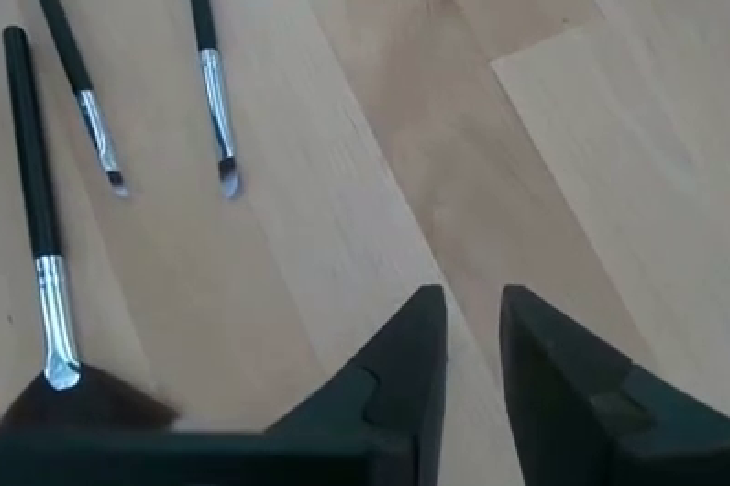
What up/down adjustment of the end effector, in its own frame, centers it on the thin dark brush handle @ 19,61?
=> It's 4 cm up.
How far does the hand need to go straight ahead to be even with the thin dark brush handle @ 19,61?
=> Something like 11 cm.
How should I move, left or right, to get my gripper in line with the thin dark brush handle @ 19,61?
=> Left, judging by the image.
